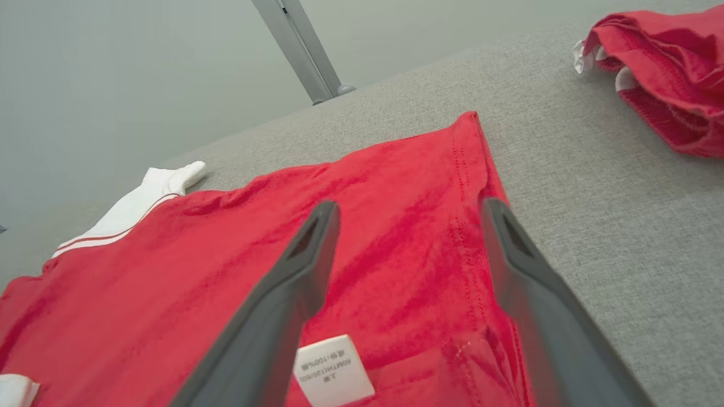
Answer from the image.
Compared to 4.4 centimetres, is the white label wider?
=> No.
Give me the range from the camera to the white label. Round it. Spell it out.
=> Fourteen centimetres.
What's the camera depth reading for the red garment near (109, 324)? Round it. Spell it out.
=> Twenty-five centimetres.
